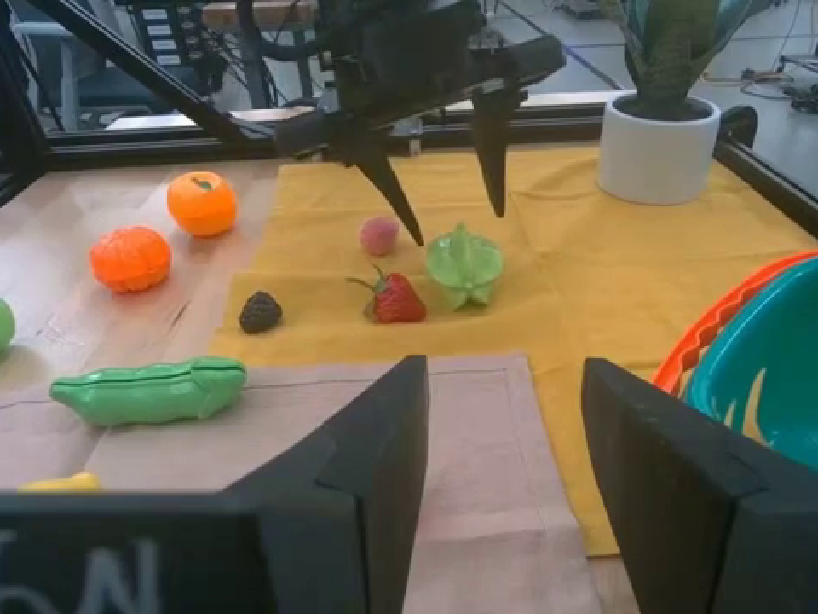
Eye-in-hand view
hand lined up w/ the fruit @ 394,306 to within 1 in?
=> No
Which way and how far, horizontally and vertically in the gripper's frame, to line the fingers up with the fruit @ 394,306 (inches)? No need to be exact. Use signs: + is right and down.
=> -2, 3
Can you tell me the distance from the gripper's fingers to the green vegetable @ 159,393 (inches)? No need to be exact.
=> 9
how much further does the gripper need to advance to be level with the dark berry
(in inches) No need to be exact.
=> 9
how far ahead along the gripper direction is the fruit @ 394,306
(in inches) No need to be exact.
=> 9
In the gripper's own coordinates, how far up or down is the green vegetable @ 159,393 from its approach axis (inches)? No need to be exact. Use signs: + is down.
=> 3
